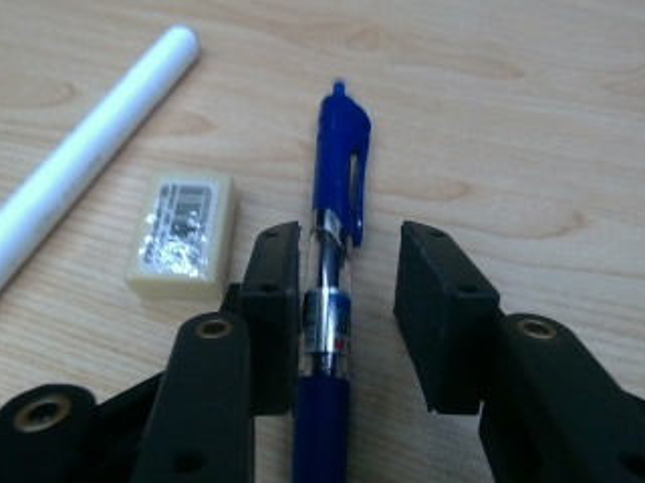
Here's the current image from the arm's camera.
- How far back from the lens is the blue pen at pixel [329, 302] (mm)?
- 103 mm
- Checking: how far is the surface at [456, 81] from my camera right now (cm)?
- 15.6 cm
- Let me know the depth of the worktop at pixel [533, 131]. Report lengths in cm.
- 14.6 cm
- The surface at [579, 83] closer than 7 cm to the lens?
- no
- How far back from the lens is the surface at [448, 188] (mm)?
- 134 mm
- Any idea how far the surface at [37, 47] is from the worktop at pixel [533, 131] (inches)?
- 7.1 in
